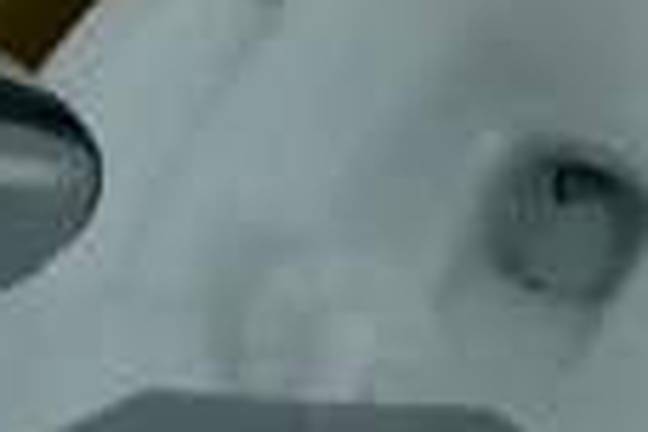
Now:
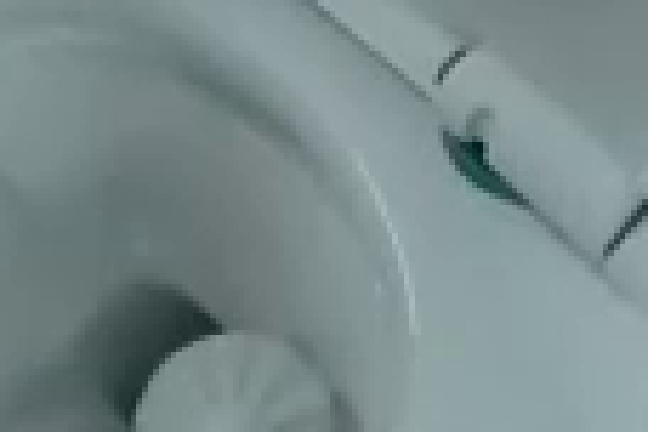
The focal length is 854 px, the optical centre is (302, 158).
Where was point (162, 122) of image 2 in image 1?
out of view
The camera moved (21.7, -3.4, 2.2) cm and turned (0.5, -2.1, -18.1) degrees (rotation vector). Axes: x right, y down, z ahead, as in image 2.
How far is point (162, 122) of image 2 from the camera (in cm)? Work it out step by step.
In image 1: out of view, so can't triangulate
Depth by eye ≈ 40.3 cm
